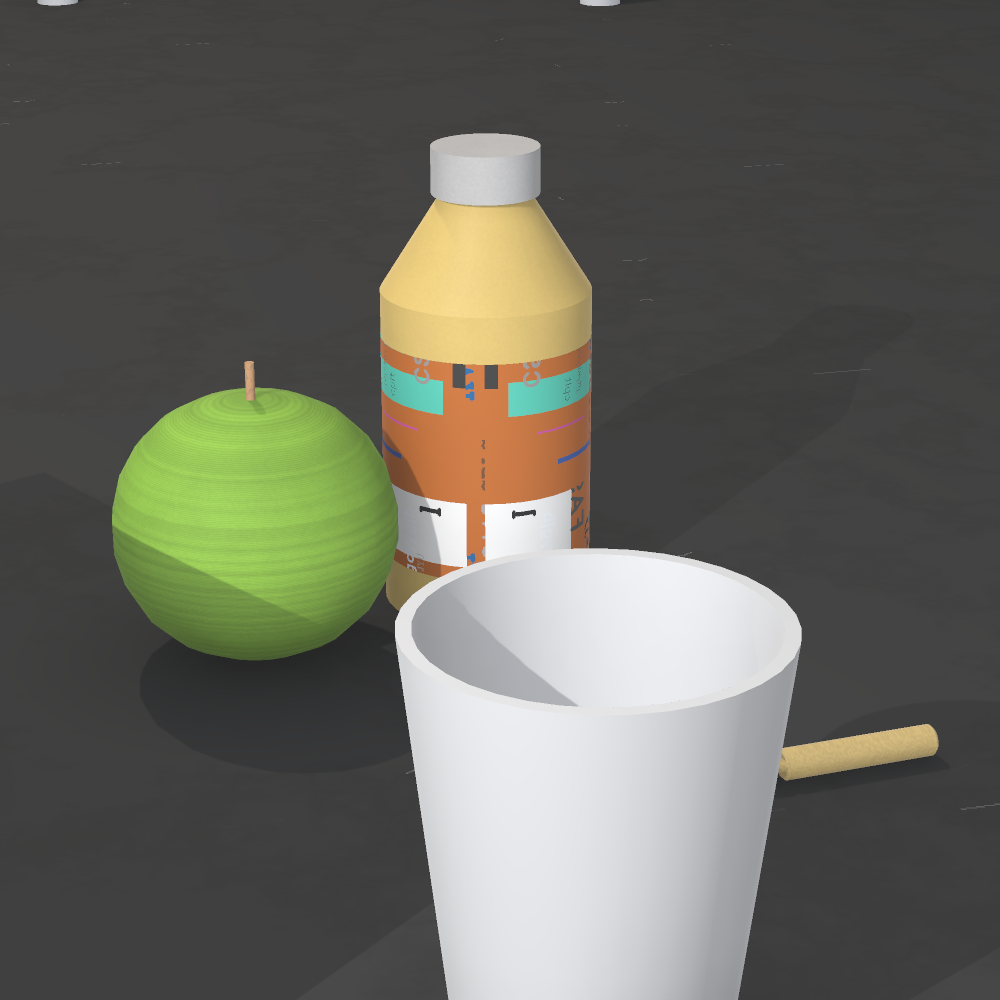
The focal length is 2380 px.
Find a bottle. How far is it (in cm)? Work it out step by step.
Location: (485, 370)
Endpoints: (381, 372), (590, 372)
Apparent size = 590 − 381 = 209 px
Physical size ≈ 5.8 cm
Depth = focal length × physical size / apparent size = 2380 × 5.8 / 209 = 66.0 cm
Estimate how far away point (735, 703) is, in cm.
40.7
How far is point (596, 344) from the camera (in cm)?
91.4
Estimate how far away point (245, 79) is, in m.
1.405
